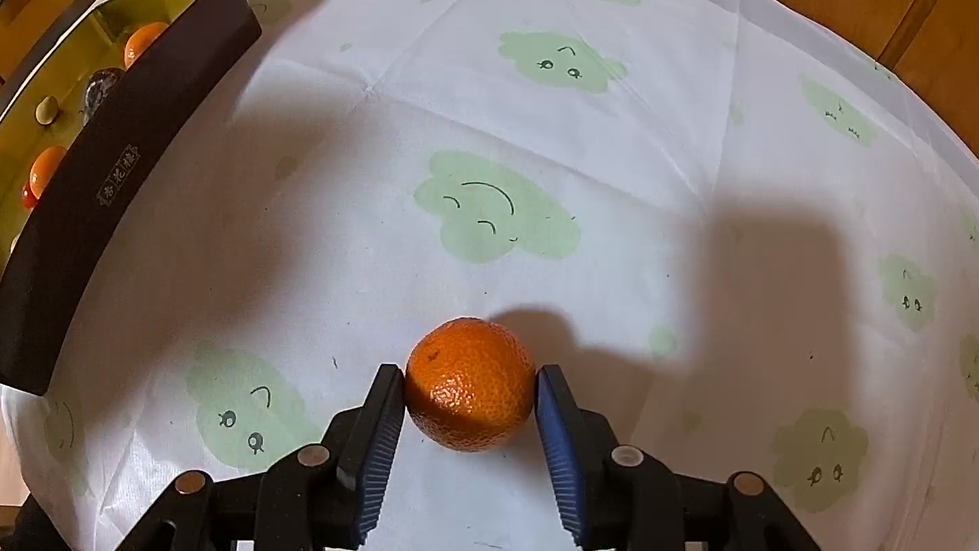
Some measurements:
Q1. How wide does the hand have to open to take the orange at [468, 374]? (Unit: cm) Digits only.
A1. 3.5

